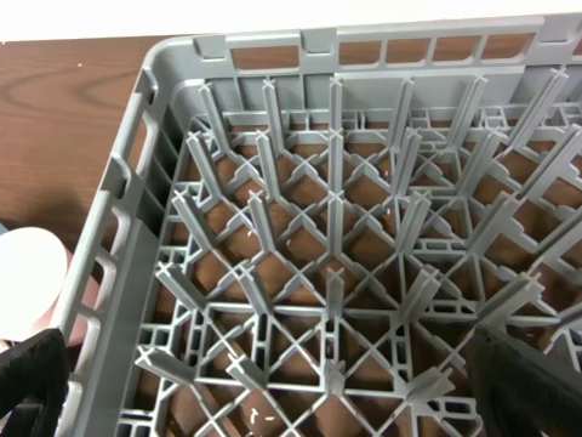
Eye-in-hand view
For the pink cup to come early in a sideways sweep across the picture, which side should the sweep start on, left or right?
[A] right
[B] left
B
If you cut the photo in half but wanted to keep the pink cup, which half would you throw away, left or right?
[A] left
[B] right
B
